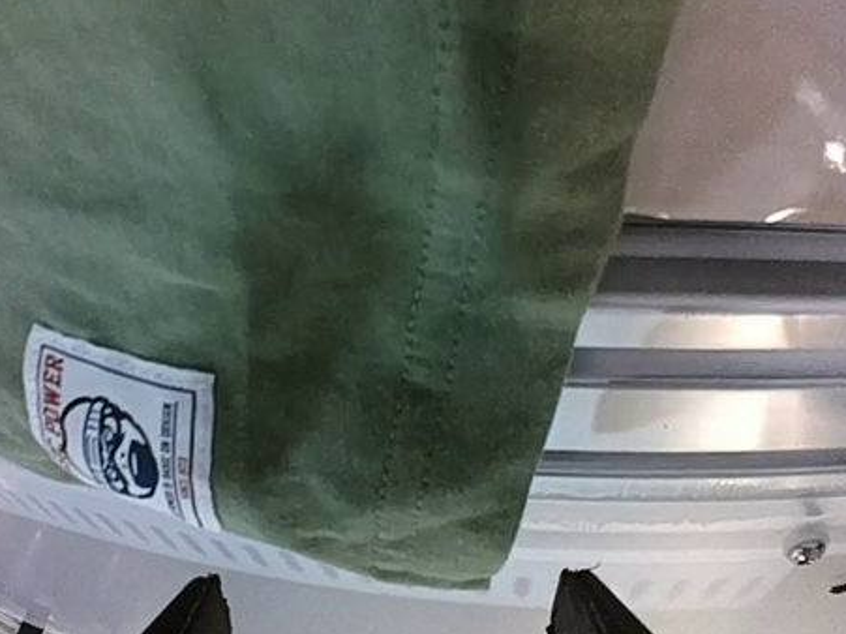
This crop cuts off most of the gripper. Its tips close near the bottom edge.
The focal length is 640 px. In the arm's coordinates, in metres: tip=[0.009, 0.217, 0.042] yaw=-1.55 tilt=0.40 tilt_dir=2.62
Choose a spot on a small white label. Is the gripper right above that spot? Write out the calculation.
Small white label: at (120, 421)
Going straight down, the gripper lands at: (406, 540)
Offset right in the picture ≈ -0.053 m
Offset up in the picture ≈ 0.012 m
Picture right, in the arm's axes = (cos(yaw), sin(yaw)) = (cos(-1.55), sin(-1.55)) = (0.021, -1.000)
Picture up, in the arm's axes = (-sin(yaw), cos(yaw)) = (1.000, 0.021)
Move = offset right × picture right + offset up × picture up = -0.053 × (0.021, -1.000) + 0.012 × (1.000, 0.021) = (0.011, 0.053) m
Target = tip + move = (0.009, 0.217) + (0.011, 0.053) = (0.020, 0.270) m
Distance to move = √(0.011² + 0.053²) = 0.054 m
Lined up (within 0.02 m)? 0.054 ≥ 0.02, so no
